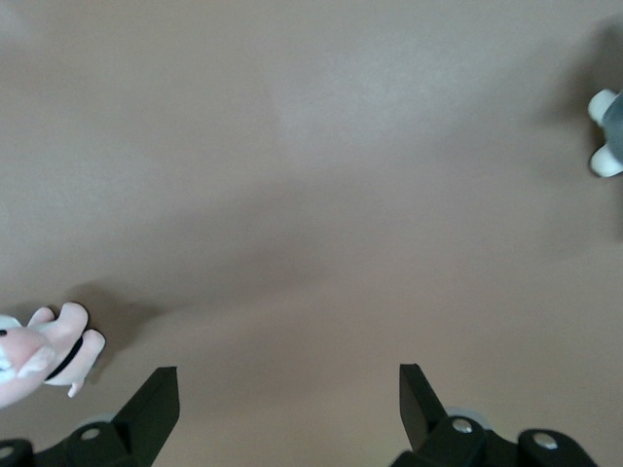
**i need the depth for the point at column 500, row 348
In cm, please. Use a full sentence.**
The range from the camera to the point at column 500, row 348 is 57.7 cm.

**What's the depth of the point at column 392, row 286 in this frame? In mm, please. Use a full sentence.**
The point at column 392, row 286 appears at a camera distance of 559 mm.

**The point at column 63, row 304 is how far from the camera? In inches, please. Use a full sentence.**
The range from the camera to the point at column 63, row 304 is 23.0 in.

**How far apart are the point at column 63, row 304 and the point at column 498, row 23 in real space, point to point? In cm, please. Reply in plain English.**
Straight-line distance, the point at column 63, row 304 to the point at column 498, row 23: 73.7 cm.

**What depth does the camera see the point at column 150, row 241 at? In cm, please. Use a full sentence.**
From the lens, the point at column 150, row 241 is about 55.5 cm away.

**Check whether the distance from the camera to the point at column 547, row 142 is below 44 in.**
yes

